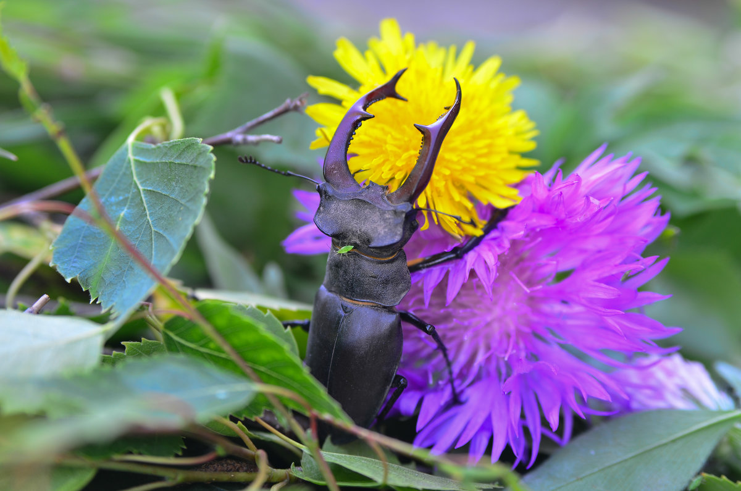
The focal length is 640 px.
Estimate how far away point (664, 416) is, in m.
0.103
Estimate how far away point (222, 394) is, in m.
0.068
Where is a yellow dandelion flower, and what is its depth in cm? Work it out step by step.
Pixel: (426, 94)
Edges: (334, 56), (519, 181)
Apparent span = √((519 - 334)² + (181 - 56)²) = 223 px
Physical span ≈ 3.4 cm
Depth = focal length · physical span / apparent span = 640 · 3.4 / 223 = 9.8 cm
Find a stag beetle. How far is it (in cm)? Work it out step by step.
Pixel: (370, 270)
Edges: (349, 440), (394, 75)
Apparent span = √((394 - 349)² + (440 - 75)²) = 368 px
Physical span ≈ 5.4 cm
Depth = focal length · physical span / apparent span = 640 · 5.4 / 368 = 9.4 cm
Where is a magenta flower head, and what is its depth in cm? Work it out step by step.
Pixel: (533, 310)
Edges: (421, 443), (643, 173)
Apparent span = √((643 - 421)² + (443 - 173)²) = 350 px
Physical span ≈ 5.4 cm
Depth = focal length · physical span / apparent span = 640 · 5.4 / 350 = 9.9 cm
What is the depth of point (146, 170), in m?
0.093
